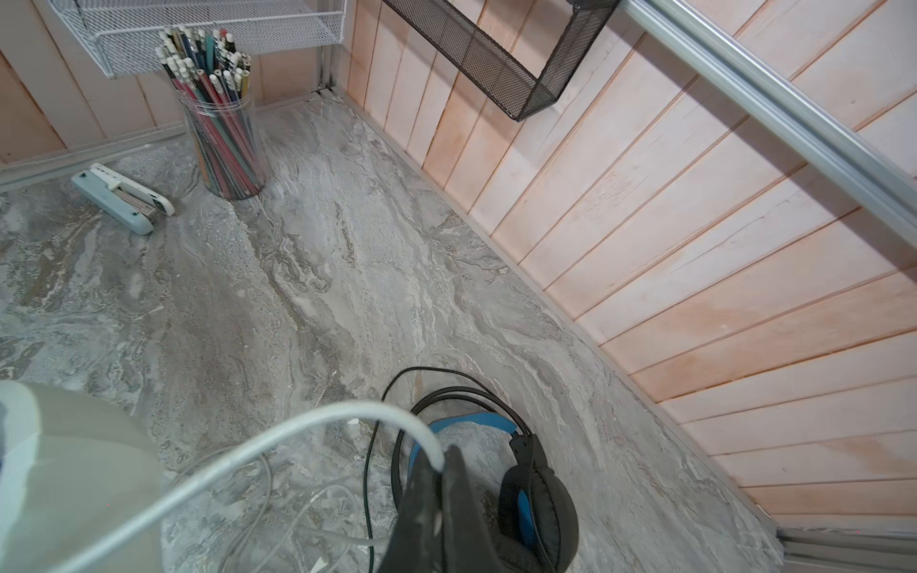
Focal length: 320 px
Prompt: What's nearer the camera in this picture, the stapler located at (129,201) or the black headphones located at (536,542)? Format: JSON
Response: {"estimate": "black headphones"}

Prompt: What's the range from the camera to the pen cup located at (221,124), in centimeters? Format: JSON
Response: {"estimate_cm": 39.4}

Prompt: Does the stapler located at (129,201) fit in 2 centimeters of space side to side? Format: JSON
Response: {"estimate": false}

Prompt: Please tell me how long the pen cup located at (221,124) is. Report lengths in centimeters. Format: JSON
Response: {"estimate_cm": 13.8}

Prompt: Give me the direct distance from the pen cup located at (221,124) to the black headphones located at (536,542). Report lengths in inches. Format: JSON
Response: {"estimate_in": 22.4}

